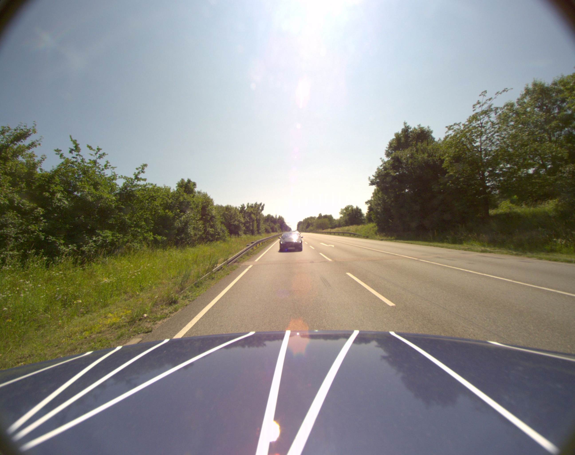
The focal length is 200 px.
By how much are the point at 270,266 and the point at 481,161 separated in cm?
1641

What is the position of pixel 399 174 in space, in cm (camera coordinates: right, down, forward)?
(1262, -631, 2291)

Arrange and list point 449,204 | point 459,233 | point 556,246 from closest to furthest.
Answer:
1. point 556,246
2. point 459,233
3. point 449,204

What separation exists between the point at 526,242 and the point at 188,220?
747 inches

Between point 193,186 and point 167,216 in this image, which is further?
point 193,186

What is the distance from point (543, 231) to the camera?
10570 millimetres

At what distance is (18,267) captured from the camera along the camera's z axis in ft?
16.6

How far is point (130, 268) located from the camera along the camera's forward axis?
7.23 m

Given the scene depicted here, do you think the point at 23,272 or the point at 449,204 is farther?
the point at 449,204

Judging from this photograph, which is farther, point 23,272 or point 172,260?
point 172,260

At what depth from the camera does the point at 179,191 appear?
538 inches

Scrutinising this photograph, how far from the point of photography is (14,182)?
6.10 m

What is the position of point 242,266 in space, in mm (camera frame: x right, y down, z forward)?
(-2218, 1753, 9626)

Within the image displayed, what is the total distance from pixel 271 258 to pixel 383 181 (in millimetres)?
19911

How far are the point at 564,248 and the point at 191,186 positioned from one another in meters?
21.3

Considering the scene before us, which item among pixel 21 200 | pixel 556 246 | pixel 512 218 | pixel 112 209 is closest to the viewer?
pixel 21 200

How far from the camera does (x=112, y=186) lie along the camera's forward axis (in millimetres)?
8956

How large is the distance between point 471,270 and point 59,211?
45.6ft

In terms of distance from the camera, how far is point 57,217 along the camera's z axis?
6.67 metres

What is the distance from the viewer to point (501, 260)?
8.59m

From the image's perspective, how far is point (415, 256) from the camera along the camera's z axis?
1064 cm

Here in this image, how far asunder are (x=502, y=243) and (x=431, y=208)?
7.61m

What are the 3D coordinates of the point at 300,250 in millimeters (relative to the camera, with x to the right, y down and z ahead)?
(903, 1519, 15100)
